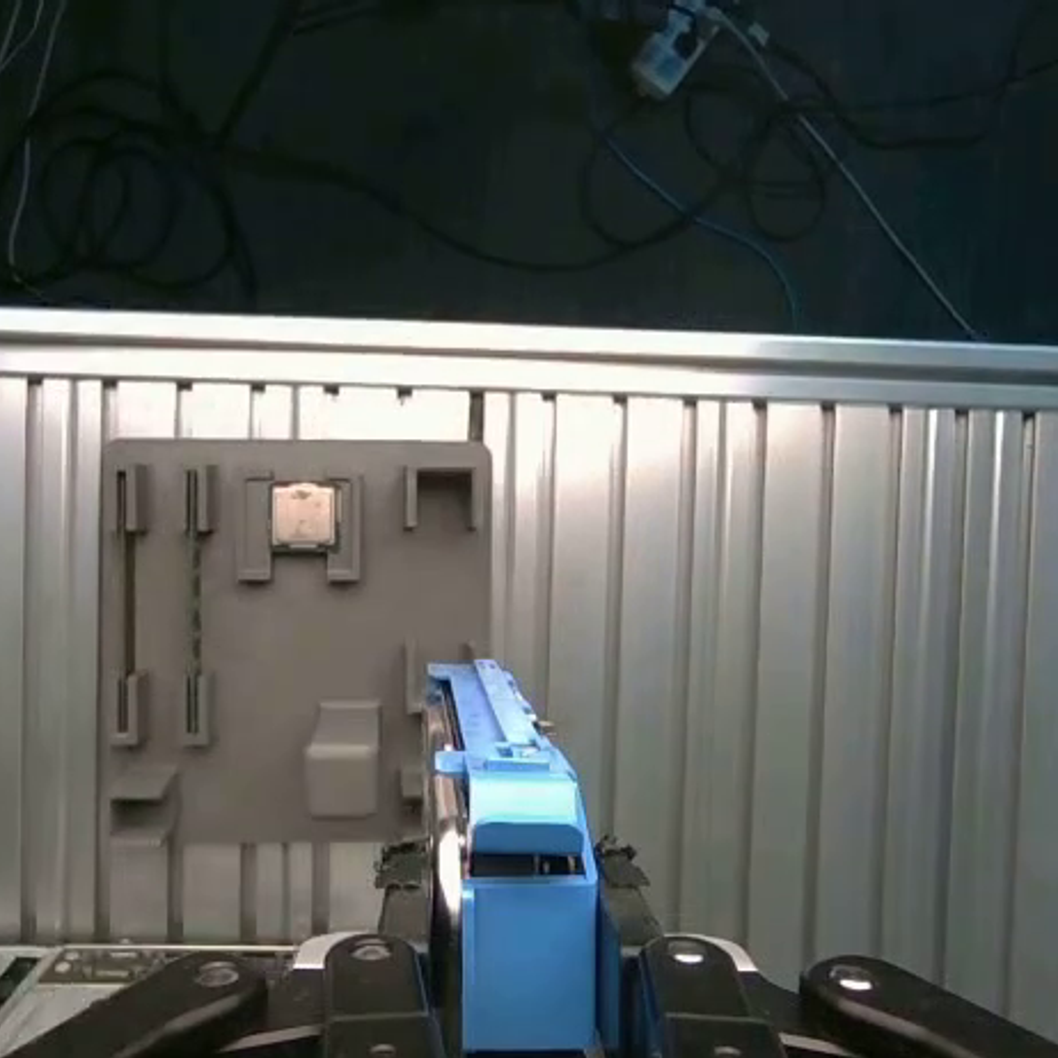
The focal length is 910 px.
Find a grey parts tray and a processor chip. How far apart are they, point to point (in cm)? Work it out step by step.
Grey parts tray: pixel (289, 642), depth ~ 49.0 cm
Processor chip: pixel (303, 516), depth ~ 47.6 cm
Gap in the image plane ~ 6.8 cm
Depth gap = 49.0 - 47.6 = 1.4 cm
Distance = sqrt(gap in the image plane**2 + depth gap**2) = sqrt(6.8**2 + 1.4**2) = 6.9 cm
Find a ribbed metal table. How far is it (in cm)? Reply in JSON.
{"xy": [850, 690], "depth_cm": 51.5}
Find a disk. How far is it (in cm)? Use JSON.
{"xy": [514, 834], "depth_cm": 13.5}
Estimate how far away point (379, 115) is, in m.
1.30
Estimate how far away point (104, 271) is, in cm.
129.5
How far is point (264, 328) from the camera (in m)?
0.49
